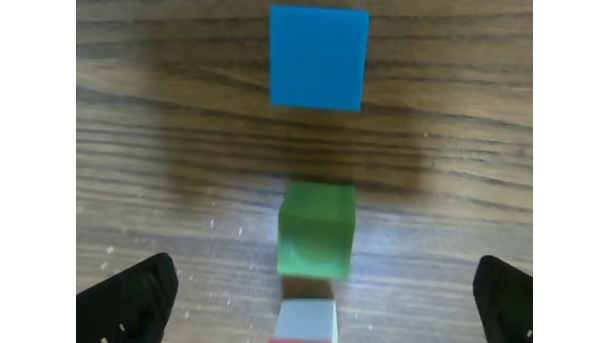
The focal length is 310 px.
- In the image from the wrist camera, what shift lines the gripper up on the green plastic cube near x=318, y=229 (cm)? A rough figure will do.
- left by 0 cm and up by 1 cm
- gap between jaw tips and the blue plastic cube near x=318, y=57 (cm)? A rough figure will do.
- 6 cm
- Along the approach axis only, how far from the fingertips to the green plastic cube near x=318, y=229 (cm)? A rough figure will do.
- 1 cm
